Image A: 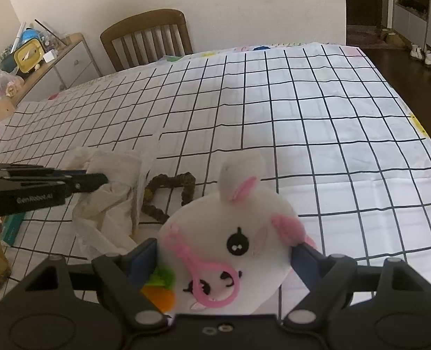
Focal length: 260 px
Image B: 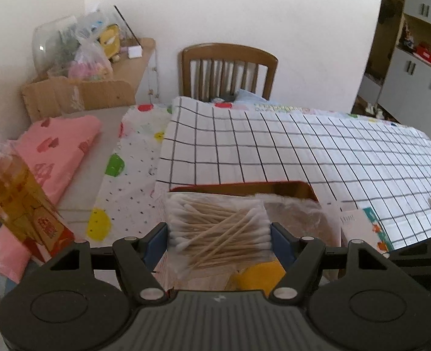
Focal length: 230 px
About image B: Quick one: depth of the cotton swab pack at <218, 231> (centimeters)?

Roughly 13.7 cm

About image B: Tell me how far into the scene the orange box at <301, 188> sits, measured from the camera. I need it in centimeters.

Roughly 28.2 cm

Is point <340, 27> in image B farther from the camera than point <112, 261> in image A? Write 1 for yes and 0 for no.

1

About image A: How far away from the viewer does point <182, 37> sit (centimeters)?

Roughly 94.6 cm

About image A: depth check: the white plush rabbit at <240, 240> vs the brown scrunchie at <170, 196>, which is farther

The brown scrunchie

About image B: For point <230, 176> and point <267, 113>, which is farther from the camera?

Point <267, 113>

